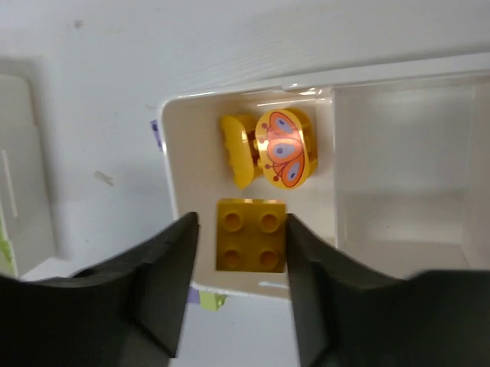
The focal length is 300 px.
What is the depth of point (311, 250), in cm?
9.5
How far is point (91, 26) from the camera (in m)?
0.309
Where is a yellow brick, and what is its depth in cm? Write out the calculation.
Pixel: (250, 225)
Edges: (249, 270), (251, 199)
Apparent span = √((251 − 249)² + (270 − 199)²) = 71 px
Actual span ≈ 3.2 cm
Depth = focal length × actual span ÷ apparent span = 300 × 3.2 ÷ 71 = 13.5 cm
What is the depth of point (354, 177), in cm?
24.7
